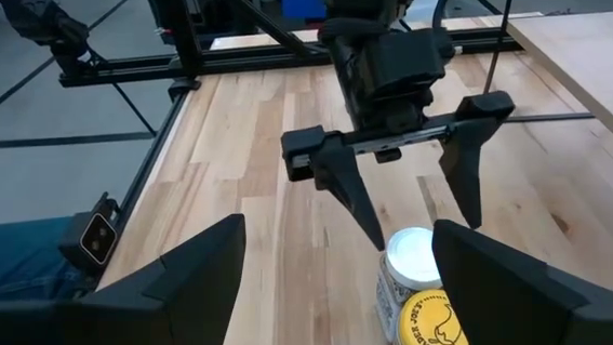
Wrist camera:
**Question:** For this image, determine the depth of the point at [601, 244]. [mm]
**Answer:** 352 mm

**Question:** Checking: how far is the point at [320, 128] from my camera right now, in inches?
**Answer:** 10.3 in

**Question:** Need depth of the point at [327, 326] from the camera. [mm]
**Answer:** 318 mm

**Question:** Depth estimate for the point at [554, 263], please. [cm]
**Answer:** 34.2 cm

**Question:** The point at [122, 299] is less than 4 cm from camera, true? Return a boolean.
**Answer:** False

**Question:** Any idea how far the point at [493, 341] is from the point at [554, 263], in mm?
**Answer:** 338 mm

